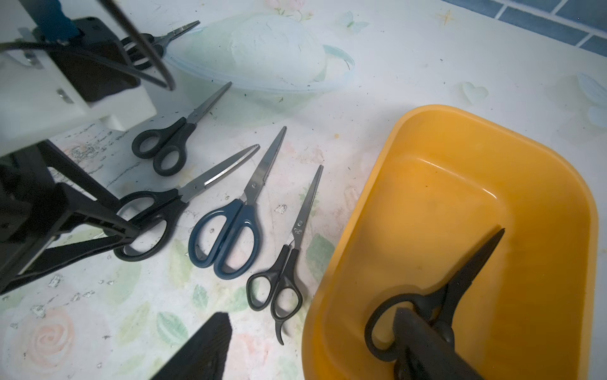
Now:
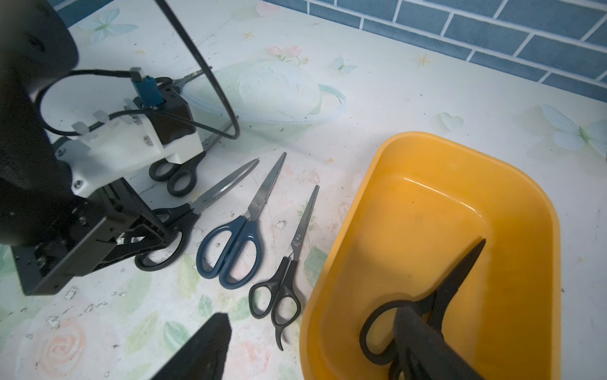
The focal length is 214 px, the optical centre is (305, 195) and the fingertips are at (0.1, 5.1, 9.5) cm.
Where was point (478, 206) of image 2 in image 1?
[499, 192]
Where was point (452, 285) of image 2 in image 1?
[465, 278]
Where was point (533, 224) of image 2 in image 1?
[565, 213]
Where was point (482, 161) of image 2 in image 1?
[512, 141]
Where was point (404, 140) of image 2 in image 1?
[425, 115]
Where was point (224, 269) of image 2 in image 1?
[220, 257]
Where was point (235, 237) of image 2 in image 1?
[230, 222]
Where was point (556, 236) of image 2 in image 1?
[594, 227]
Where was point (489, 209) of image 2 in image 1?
[512, 194]
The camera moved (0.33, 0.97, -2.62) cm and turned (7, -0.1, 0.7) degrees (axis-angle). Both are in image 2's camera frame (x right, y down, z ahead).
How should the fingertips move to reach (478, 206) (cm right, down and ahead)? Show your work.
Match in image 1: (499, 192)
Lens distortion: small
With the camera's turn undone = (499, 192) rotated by (-7, 0.1, -0.7) degrees = (501, 216)
Disparity in x = 501 − 478 = 23 px
Pixels from centre = 501 − 305 = 196 px
Depth = (focal length × move right − pixels from centre × move ahead) ÷ disparity = (214 × 0.33 − 196 × (-2.62)) ÷ 23 = (70.62 − (-513.52)) ÷ 23 = 584.14 ÷ 23 = 25.4 cm
Right of the camera = (x − centre x) × depth ÷ focal length = (478 − 305) × 25.4 ÷ 214 = 20.5 cm
Down from the camera = (y − centre y) × depth ÷ focal length = (206 − 195) × 25.4 ÷ 214 = 1.3 cm
From the fingertips = (right, down, depth) − fingertips = (20.5, 1.3, 25.4) − (0.1, 5.1, 9.5) = (20.4, -3.8, 15.9) cm
If I closed now, would that point be between the fingertips? no
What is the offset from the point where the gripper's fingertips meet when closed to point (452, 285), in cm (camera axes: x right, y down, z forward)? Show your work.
Match in image 1: (465, 278)
Lens distortion: small
With the camera's turn undone = (465, 278) rotated by (-7, 0.1, -0.7) degrees = (476, 308)
Disparity in x = 476 − 452 = 24 px
Pixels from centre = 476 − 305 = 171 px
Depth = (focal length × move right − pixels from centre × move ahead) ÷ disparity = (214 × 0.33 − 171 × (-2.62)) ÷ 24 = (70.62 − (-448.02)) ÷ 24 = 518.64 ÷ 24 = 21.6 cm
Right of the camera ≈ 14.9 cm
Down from the camera ≈ 8.4 cm
From the fingertips = (right, down, depth) − fingertips = (14.9, 8.4, 21.6) − (0.1, 5.1, 9.5) = (14.8, 3.3, 12.1) cm
If I closed now, would that point be between the fingertips? no
